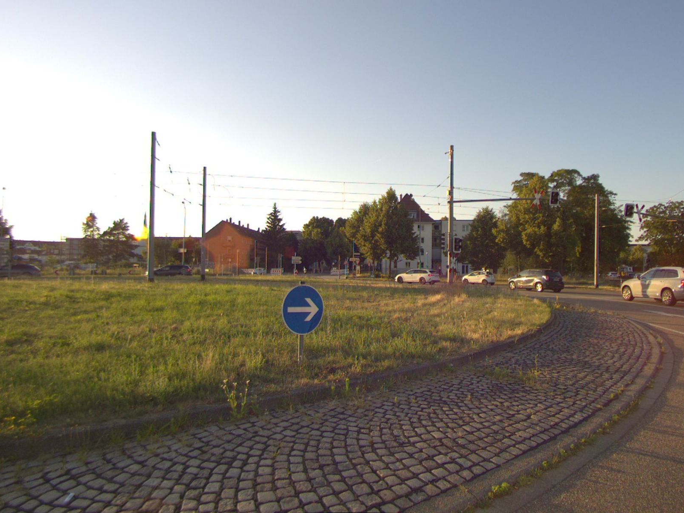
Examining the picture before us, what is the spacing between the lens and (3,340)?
5.98 metres

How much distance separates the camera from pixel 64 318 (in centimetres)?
809

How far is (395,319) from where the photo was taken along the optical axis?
28.7ft

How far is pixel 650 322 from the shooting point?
11.2m

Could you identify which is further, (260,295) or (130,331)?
(260,295)

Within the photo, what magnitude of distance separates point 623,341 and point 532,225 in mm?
39827

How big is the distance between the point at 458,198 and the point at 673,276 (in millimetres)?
11664

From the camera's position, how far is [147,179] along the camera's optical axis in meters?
24.6

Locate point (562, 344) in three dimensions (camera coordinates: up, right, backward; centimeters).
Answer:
(-147, 383, -722)

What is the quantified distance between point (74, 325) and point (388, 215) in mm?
51317

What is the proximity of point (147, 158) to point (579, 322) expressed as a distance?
77.0 ft

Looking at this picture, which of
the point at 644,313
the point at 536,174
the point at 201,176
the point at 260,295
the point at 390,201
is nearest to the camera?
the point at 260,295

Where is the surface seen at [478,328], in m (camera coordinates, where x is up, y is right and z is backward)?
(-1.33, 2.61, -7.96)

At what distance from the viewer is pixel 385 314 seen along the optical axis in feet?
31.4

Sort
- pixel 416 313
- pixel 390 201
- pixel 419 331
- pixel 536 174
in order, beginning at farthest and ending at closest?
1. pixel 390 201
2. pixel 536 174
3. pixel 416 313
4. pixel 419 331

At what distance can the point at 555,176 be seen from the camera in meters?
49.8

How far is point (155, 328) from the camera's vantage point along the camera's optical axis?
7139 millimetres

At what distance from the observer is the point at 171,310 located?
9.02 meters

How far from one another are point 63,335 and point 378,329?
4768mm

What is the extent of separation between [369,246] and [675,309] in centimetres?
4643

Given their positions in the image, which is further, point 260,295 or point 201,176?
point 201,176

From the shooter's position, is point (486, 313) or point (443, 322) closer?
point (443, 322)

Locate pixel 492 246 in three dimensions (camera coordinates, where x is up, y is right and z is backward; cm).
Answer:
(137, 2147, -5961)
